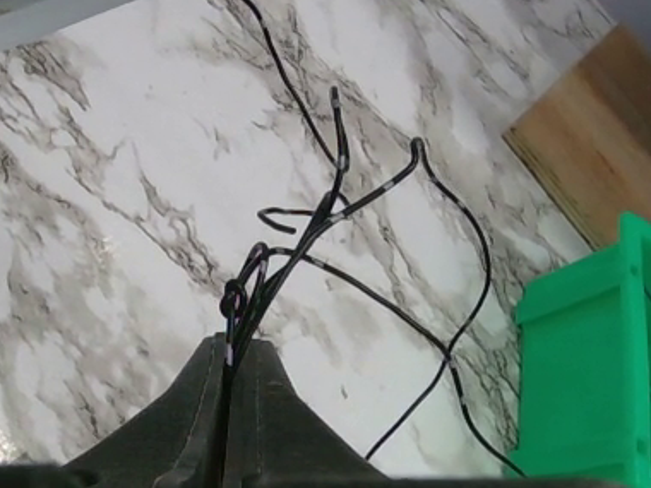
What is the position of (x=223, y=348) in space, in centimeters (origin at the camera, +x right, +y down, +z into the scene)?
(-2.1, 2.1, 13.3)

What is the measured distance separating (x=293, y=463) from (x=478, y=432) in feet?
0.96

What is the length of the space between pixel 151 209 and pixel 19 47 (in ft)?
0.32

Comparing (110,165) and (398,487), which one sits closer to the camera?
(398,487)

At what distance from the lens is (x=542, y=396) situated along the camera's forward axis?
0.36m

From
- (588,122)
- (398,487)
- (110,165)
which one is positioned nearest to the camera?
(398,487)

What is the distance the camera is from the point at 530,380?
0.37m

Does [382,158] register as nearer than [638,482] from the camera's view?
No

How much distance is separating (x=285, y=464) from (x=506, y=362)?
32.2cm

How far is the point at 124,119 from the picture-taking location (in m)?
0.31

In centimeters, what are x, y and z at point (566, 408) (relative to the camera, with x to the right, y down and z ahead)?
(11.7, 8.1, 33.6)

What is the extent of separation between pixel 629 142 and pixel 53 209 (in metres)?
0.42

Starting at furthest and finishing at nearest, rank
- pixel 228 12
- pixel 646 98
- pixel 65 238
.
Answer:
pixel 646 98
pixel 228 12
pixel 65 238

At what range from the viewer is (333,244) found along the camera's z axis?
0.35 meters

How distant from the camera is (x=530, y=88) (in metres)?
0.50

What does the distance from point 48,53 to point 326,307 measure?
177 millimetres

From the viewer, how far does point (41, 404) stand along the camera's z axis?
0.793 ft

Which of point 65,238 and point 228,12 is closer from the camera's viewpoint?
point 65,238

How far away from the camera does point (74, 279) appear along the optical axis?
0.27m

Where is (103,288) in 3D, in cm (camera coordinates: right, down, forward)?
(-9.3, 1.9, 27.3)

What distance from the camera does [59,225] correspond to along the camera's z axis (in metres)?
0.27

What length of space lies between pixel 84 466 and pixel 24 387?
190 millimetres

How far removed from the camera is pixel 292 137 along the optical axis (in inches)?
14.25
